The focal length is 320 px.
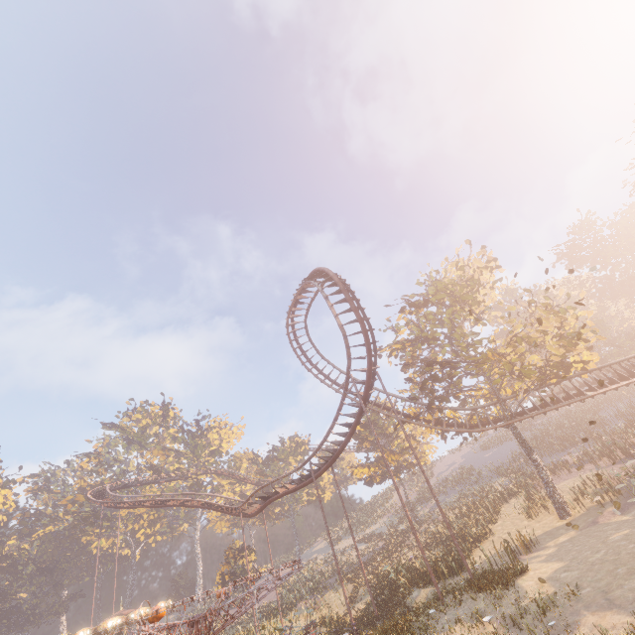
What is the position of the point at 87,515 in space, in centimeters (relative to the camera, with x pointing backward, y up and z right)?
(-5350, -3335, -3870)

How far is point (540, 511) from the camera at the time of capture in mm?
24375

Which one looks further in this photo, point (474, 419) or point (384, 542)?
point (384, 542)

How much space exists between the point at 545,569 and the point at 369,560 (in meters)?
25.8

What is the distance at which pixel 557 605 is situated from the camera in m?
10.3

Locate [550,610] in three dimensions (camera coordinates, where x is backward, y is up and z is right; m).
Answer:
(-10.28, -9.49, 7.53)

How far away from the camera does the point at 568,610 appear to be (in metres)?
9.87

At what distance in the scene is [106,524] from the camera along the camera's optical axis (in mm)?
58188

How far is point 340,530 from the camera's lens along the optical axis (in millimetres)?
62656

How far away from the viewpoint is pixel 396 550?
112 ft

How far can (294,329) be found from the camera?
107 ft

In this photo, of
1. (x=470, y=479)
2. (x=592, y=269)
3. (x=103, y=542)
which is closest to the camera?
(x=592, y=269)

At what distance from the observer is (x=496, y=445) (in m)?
58.2

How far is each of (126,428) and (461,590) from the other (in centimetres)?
7067

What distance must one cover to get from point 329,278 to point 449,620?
1872cm

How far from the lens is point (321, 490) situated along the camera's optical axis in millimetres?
55781

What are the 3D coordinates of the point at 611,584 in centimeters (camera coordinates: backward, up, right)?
(-998, -841, 925)

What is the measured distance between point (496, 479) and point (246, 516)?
31030 mm

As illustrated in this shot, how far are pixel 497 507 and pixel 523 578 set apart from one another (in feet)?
63.4

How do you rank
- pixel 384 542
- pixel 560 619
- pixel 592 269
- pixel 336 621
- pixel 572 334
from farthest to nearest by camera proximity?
pixel 384 542, pixel 336 621, pixel 572 334, pixel 592 269, pixel 560 619

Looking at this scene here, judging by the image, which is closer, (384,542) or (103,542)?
(384,542)

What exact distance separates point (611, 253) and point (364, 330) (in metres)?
71.2
